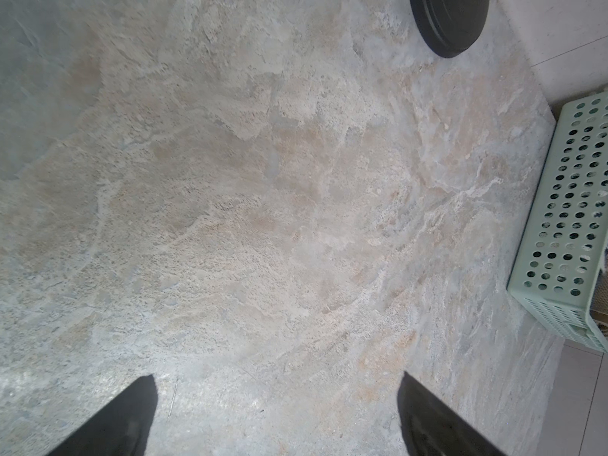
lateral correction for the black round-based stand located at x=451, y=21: right: 0.159 meters
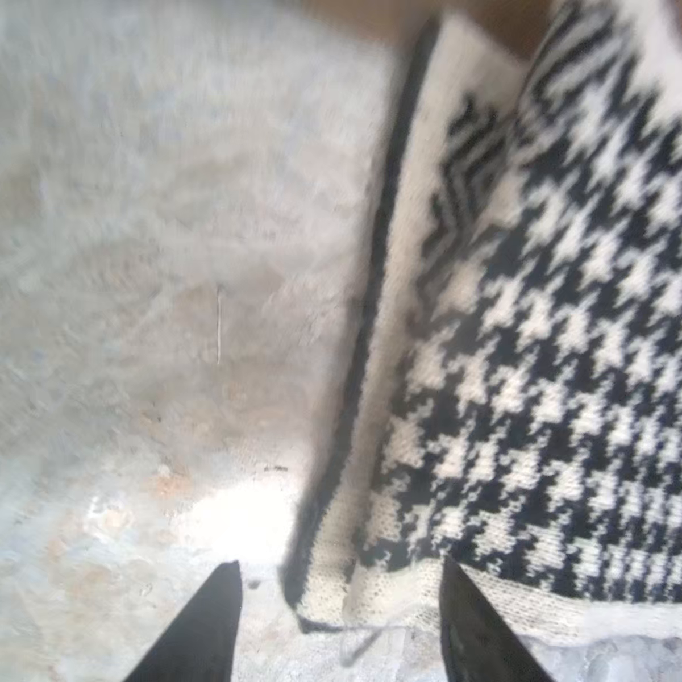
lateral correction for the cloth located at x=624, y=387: right: 0.120 meters
